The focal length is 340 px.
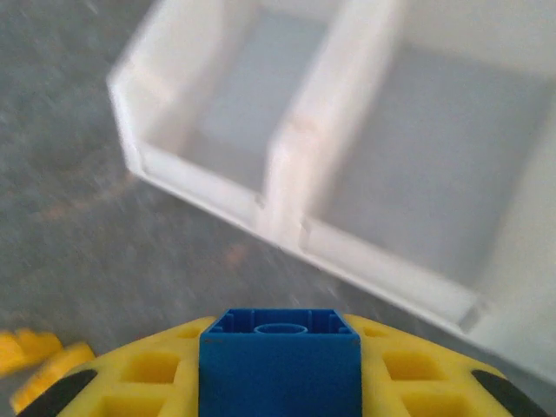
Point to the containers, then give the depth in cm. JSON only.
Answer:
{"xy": [300, 148], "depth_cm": 15.8}

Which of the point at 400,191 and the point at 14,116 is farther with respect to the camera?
the point at 14,116

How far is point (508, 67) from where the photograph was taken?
21.8 centimetres

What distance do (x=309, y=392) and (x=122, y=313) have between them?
0.725 ft

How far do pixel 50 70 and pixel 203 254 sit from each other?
0.249 metres

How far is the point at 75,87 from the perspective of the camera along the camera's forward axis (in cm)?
31.1

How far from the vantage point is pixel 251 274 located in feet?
0.754

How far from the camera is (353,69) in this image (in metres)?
0.162

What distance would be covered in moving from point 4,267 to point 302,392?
0.318m

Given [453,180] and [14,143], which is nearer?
[453,180]

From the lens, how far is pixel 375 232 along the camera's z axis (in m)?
0.215

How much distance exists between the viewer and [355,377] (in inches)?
2.46

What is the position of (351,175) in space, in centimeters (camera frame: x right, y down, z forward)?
(4.7, -2.0, 22.8)

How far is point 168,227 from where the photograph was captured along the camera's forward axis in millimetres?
253

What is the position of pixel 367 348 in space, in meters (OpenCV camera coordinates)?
(0.018, 0.030, 0.072)

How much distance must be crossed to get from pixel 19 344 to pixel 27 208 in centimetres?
12.0

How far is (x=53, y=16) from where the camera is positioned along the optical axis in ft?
1.125

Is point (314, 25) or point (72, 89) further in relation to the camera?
point (72, 89)
